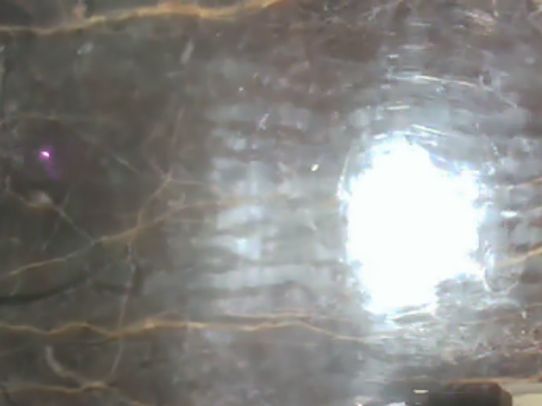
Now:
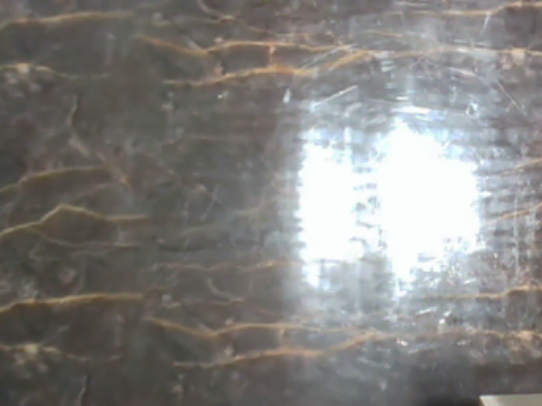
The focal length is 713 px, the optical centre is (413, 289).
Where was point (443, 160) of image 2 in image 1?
[439, 157]
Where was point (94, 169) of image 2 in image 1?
out of view
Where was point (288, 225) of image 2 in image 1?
[182, 260]
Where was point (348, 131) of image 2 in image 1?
[286, 109]
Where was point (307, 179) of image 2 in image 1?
[215, 185]
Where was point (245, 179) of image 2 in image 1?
[115, 184]
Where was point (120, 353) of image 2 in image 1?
out of view
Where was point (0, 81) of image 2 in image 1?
out of view
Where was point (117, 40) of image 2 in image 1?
out of view
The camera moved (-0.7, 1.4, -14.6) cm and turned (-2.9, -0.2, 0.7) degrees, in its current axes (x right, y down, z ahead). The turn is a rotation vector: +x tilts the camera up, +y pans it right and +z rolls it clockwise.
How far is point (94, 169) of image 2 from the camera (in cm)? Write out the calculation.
In image 1: out of view, so can't triangulate
Estimated depth ≈ 37.3 cm
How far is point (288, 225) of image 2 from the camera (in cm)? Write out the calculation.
In image 1: (182, 260)
Lens distortion: small
With the camera's turn undone = (182, 260) rotated by (2.9, 0.2, -0.7) degrees = (183, 227)
Parallax in x = 183 - 288 = -105 px
Pixels from centre = 183 - 413 = -230 px
Depth = (focal length · move right - pixels from centre · move ahead) / parallax = (713 · (-0.7) - (-230) · (-14.6)) / (-105) = (-499.1 - 3358) / (-105) = -3857.1 / (-105) = 36.7 cm
